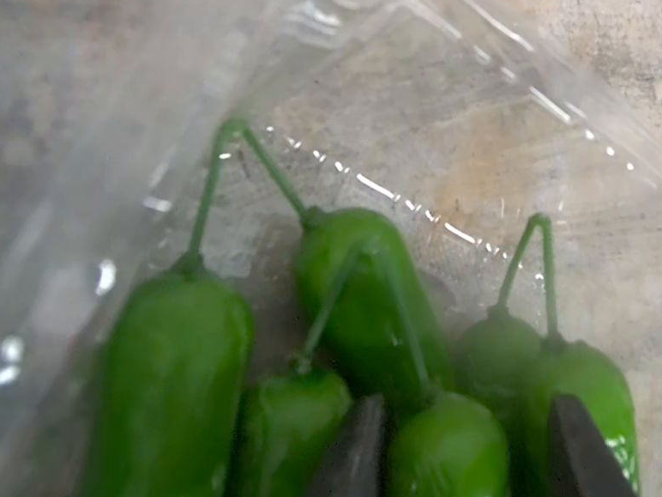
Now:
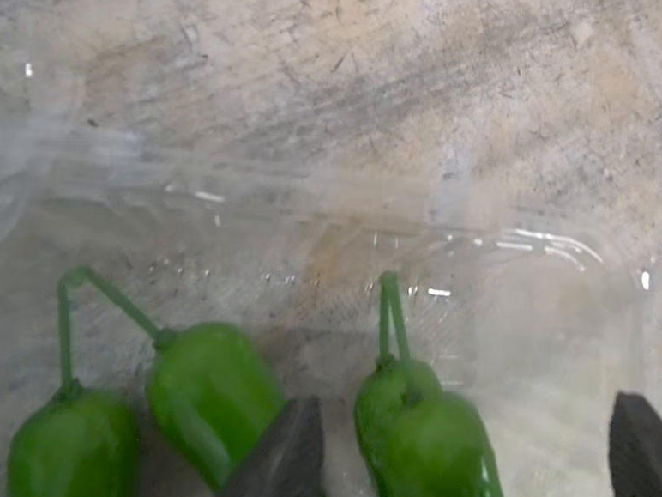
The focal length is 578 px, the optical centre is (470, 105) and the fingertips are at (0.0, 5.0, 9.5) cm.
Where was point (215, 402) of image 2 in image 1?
[373, 288]
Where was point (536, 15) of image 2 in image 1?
[633, 59]
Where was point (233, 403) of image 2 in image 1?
[394, 295]
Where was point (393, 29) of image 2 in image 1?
[536, 18]
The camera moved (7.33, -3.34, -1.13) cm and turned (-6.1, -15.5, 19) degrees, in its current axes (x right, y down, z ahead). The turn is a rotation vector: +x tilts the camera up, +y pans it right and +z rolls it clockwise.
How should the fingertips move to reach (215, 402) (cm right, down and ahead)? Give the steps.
Same point in image 1: (373, 288)
Lens distortion: small
With the camera's turn undone = (373, 288) rotated by (6.1, 15.5, -19) degrees = (582, 219)
Disparity in x = 582 - 215 = 367 px
Pixels from centre = 582 - 470 = 112 px
Depth = (focal length * move right - pixels from centre * move ahead) / disparity = (578 * 7.33 - 112 * (-1.13)) / 367 = (4236.74 - (-126.56)) / 367 = 4363.3 / 367 = 11.9 cm
Right of the camera ≈ -5.3 cm
Down from the camera ≈ 5.7 cm
From the fingertips = (right, down, depth) - fingertips = (-5.3, 5.7, 11.9) - (0.0, 5.0, 9.5) = (-5.3, 0.7, 2.4) cm
Would the fingertips close on that exact spot? no
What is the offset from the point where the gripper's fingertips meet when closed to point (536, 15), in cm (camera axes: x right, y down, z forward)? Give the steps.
Same point in image 1: (633, 59)
Lens distortion: small
With the camera's turn undone = (633, 59) rotated by (6.1, 15.5, -19) degrees = (783, -99)
Disparity in x = 783 - 536 = 247 px
Pixels from centre = 783 - 470 = 313 px
Depth = (focal length * move right - pixels from centre * move ahead) / disparity = (578 * 7.33 - 313 * (-1.13)) / 247 = (4236.74 - (-353.69)) / 247 = 4590.43 / 247 = 18.6 cm
Right of the camera ≈ 2.1 cm
Down from the camera ≈ -2.7 cm
From the fingertips = (right, down, depth) - fingertips = (2.1, -2.7, 18.6) - (0.0, 5.0, 9.5) = (2.1, -7.7, 9.1) cm
Would the fingertips close on that exact spot? no
